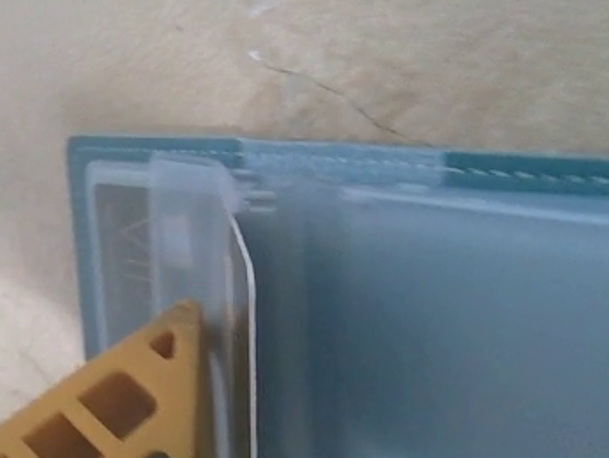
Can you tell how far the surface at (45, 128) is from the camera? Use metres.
Close to 0.175 m.
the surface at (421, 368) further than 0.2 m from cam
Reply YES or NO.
NO
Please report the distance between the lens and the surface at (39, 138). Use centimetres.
17.8 cm.
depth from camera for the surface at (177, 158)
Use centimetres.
13.8 cm, roughly.
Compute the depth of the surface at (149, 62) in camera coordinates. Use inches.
I'd estimate 5.5 in.
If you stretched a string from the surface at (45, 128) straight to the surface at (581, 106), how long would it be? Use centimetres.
I get 13.3 cm.
